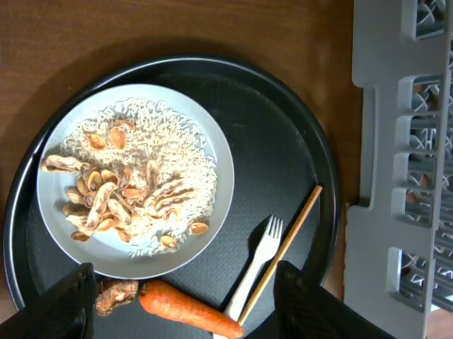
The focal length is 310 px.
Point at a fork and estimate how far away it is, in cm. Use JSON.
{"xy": [267, 248], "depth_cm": 35.5}
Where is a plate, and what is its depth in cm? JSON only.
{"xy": [104, 250], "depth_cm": 30.1}
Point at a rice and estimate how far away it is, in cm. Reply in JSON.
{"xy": [166, 140], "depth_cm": 29.9}
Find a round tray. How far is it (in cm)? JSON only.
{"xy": [265, 119], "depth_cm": 34.4}
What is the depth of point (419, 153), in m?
0.315
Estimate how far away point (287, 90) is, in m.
0.326
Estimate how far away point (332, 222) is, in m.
0.377
